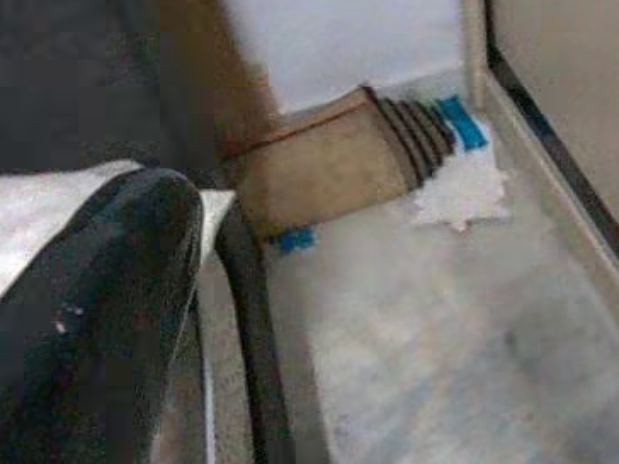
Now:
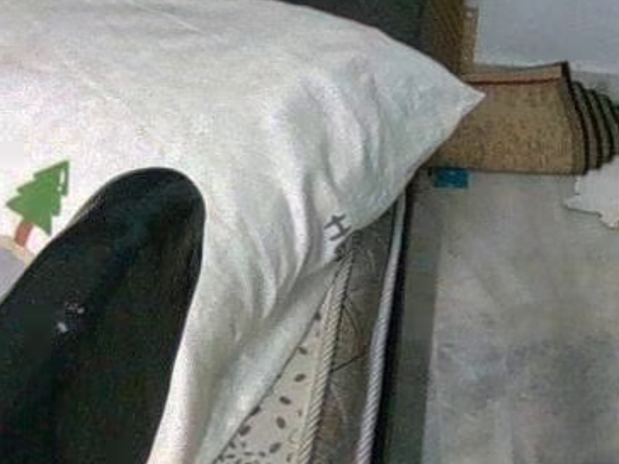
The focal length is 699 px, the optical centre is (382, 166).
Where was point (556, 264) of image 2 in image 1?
[422, 289]
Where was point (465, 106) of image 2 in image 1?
[214, 214]
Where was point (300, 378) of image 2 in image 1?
out of view
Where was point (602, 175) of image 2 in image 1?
[438, 181]
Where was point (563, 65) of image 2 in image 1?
[364, 87]
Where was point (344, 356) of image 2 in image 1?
out of view
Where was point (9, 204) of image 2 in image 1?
out of view
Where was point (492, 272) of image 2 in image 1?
[362, 323]
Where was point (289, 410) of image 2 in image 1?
out of view
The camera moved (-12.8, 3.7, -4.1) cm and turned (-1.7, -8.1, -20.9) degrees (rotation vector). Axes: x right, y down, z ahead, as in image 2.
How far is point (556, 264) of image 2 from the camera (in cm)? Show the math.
Same point in image 1: (422, 289)
Lens distortion: small
With the camera's turn undone = (422, 289) rotated by (1.7, 8.1, 20.9) degrees = (476, 294)
Shift in x = 476 - 556 = -80 px
Pixels from centre = 476 - 382 = 94 px
Depth = (focal length × move right - pixels from centre × move ahead) / shift = (699 × (-12.8) - 94 × (-4.1)) / (-80) = (-8947.2 - (-385.4)) / (-80) = -8561.8 / (-80) = 107.0 cm
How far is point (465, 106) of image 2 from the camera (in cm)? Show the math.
Same point in image 1: (214, 214)
Lens distortion: small
With the camera's turn undone = (214, 214) rotated by (1.7, 8.1, 20.9) degrees = (312, 149)
Shift in x = 312 - 465 = -153 px
Pixels from centre = 312 - 382 = -70 px
Depth = (focal length × move right - pixels from centre × move ahead) / shift = (699 × (-12.8) - (-70) × (-4.1)) / (-153) = (-8947.2 - 287) / (-153) = -9234.2 / (-153) = 60.4 cm
